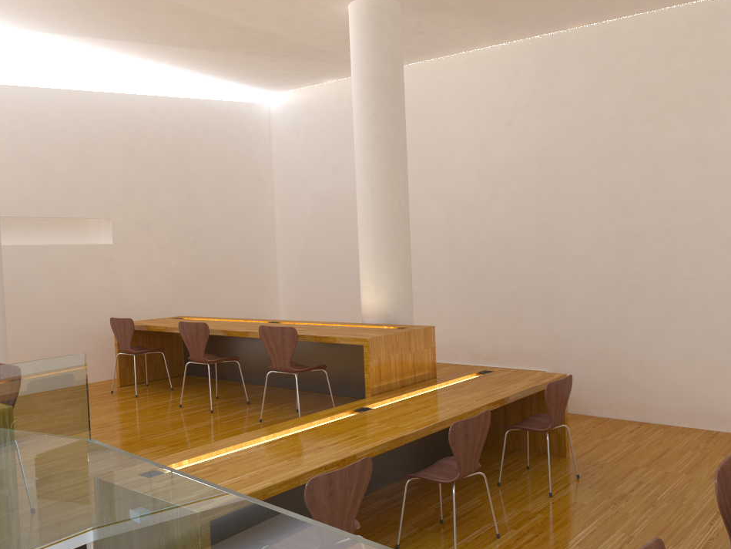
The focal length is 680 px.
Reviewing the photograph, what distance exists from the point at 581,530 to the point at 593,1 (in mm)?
4042

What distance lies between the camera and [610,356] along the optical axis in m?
5.99

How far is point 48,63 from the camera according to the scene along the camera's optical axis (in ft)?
22.0

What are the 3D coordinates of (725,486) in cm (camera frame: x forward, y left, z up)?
(249, -133, -78)

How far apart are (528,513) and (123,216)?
5.13 m

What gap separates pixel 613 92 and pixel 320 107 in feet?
11.5

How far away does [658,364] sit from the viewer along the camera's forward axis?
18.8 feet

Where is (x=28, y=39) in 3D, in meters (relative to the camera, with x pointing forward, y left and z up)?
(6.24, 3.05, 2.12)

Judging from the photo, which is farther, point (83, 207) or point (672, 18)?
point (83, 207)

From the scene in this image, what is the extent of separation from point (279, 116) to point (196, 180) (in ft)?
4.75

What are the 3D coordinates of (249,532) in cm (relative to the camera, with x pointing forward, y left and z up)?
(214, 36, -81)

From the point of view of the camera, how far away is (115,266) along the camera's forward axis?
7.07 metres

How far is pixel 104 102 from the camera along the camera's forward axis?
7.00 metres

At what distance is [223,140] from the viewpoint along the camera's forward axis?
26.7 ft

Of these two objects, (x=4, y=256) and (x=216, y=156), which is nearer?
(x=4, y=256)

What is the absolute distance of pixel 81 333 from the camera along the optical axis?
6.77 m

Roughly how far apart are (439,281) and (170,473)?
16.2 feet

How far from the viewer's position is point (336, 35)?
20.7ft

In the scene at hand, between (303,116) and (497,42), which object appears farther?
(303,116)

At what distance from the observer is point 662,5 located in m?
5.51

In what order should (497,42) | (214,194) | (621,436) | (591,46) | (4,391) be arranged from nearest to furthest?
(4,391) → (621,436) → (591,46) → (497,42) → (214,194)

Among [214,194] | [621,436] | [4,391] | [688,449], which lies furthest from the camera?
[214,194]

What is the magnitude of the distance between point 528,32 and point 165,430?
458 cm
